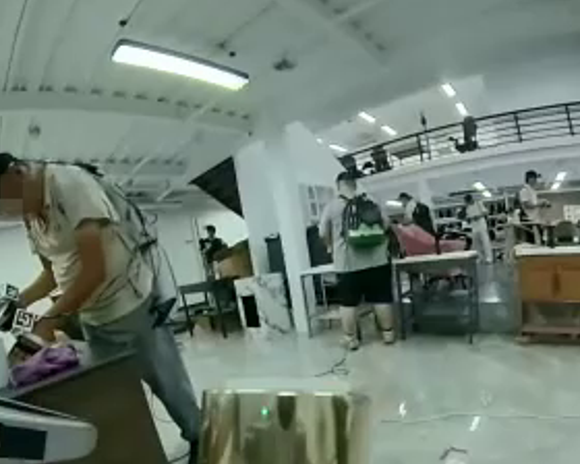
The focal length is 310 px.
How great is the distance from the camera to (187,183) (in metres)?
5.107

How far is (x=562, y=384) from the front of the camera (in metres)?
1.322

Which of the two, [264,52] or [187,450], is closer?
[187,450]

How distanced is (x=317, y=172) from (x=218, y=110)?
214.9cm

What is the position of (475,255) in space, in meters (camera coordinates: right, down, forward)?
(1.518, 0.118, 2.395)

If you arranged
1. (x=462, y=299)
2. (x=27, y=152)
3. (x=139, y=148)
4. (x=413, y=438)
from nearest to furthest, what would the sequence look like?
(x=413, y=438) → (x=462, y=299) → (x=27, y=152) → (x=139, y=148)

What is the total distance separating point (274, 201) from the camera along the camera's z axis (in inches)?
167.68

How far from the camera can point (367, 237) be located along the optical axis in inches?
99.06

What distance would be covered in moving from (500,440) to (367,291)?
1736 millimetres

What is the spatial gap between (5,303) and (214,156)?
3.836 m

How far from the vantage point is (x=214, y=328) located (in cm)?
451.7

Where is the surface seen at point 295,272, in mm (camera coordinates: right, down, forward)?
(61, 463, 3668)

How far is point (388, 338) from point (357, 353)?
35.0cm

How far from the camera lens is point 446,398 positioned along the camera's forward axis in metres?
1.449

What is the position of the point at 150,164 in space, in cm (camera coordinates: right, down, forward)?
(-203.9, -107.7, 461.6)

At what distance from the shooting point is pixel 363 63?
310.7 centimetres

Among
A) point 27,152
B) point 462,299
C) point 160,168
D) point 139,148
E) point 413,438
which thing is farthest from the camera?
point 160,168

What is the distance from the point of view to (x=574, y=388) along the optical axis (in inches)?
48.98

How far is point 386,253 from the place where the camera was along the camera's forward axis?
8.656 feet

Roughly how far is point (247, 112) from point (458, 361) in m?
3.530

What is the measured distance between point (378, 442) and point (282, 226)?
285.4cm

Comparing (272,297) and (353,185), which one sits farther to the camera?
(272,297)

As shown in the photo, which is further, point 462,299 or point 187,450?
point 462,299
